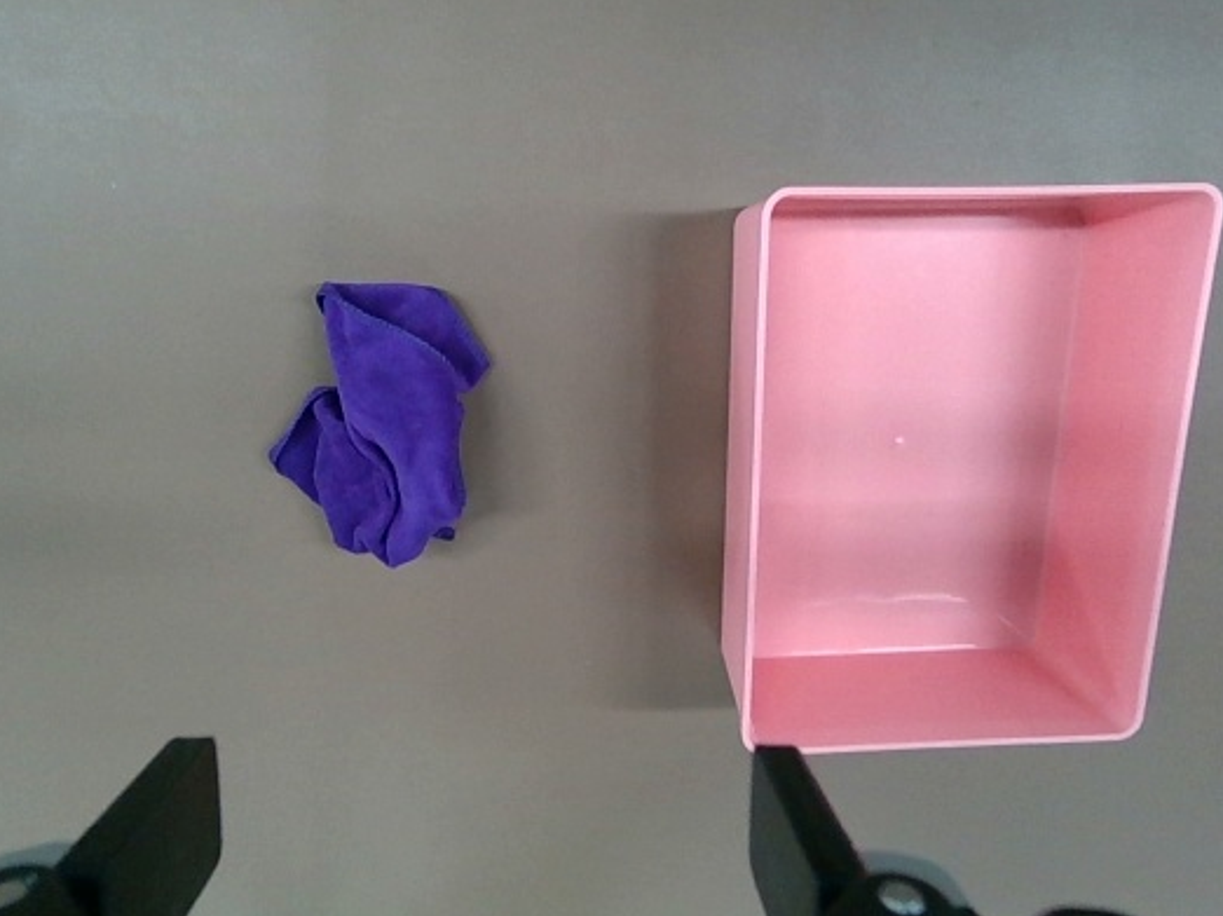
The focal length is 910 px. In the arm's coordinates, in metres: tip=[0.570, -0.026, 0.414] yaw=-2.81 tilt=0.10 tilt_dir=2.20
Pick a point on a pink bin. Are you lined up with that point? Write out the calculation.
Pink bin: at (743, 476)
Where the gripper would land: (510, 389)
Offset right in the picture ≈ 0.134 m
Offset up in the picture ≈ -0.042 m
Picture right, in the arm's axes = (cos(yaw), sin(yaw)) = (cos(-2.81), sin(-2.81)) = (-0.946, -0.326)
Picture up, in the arm's axes = (-sin(yaw), cos(yaw)) = (0.326, -0.946)
Move = offset right · picture right + offset up · picture up = 0.134 · (-0.946, -0.326) + (-0.042) · (0.326, -0.946) = (-0.140, -0.004) m
New position = tip + move = (0.570, -0.026) + (-0.140, -0.004) = (0.430, -0.030) m
Length of the move = √((-0.140)² + (-0.004)²) = 0.140 m
Lined up (within 0.02 m)? 0.140 ≥ 0.02, so no
